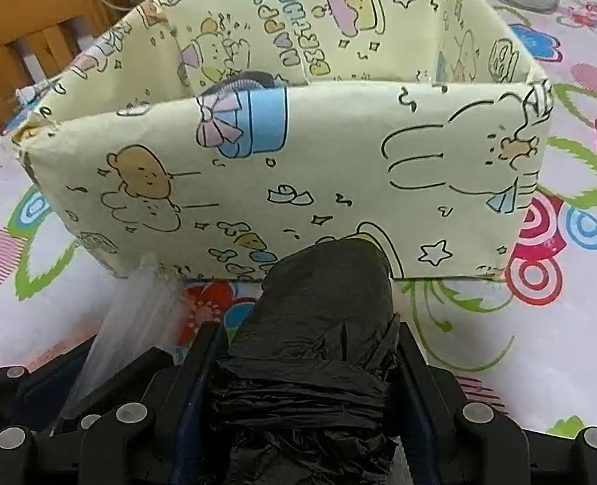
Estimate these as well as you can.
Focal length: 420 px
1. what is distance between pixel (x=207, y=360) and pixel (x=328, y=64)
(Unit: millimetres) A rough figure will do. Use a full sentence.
The 3D distance between pixel (x=207, y=360) and pixel (x=328, y=64) comes to 206mm.
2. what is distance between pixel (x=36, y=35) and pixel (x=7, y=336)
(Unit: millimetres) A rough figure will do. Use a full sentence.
The 3D distance between pixel (x=36, y=35) and pixel (x=7, y=336) comes to 668mm.
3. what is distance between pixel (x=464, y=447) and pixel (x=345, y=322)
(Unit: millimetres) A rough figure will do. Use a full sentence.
The 3D distance between pixel (x=464, y=447) and pixel (x=345, y=322) comes to 42mm.
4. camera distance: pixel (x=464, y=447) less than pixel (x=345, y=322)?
yes
